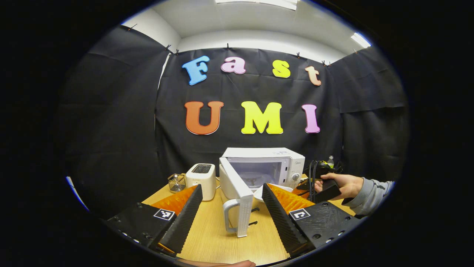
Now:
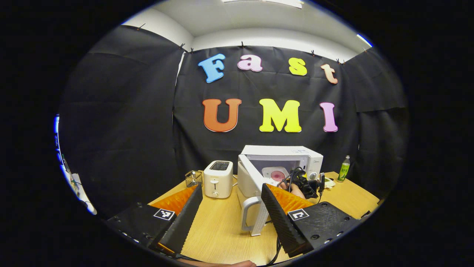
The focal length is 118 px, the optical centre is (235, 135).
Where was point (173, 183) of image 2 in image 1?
[156, 187]
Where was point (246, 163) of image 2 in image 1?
[226, 165]
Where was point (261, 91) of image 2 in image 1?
[244, 94]
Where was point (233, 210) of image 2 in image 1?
[217, 212]
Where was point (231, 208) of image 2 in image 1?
[216, 210]
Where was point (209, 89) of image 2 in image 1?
[191, 92]
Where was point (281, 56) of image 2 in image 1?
[265, 58]
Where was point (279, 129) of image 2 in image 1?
[261, 131]
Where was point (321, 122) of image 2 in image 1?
[303, 124]
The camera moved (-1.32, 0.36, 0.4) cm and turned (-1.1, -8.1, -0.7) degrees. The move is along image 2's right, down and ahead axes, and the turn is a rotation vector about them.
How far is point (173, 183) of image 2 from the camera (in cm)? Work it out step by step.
Same point in image 1: (156, 187)
Lens distortion: too large to triangulate
Estimated depth: about 83.2 cm
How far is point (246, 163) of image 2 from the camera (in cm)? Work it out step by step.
Same point in image 1: (226, 165)
Lens distortion: too large to triangulate
Estimated depth: about 38.8 cm
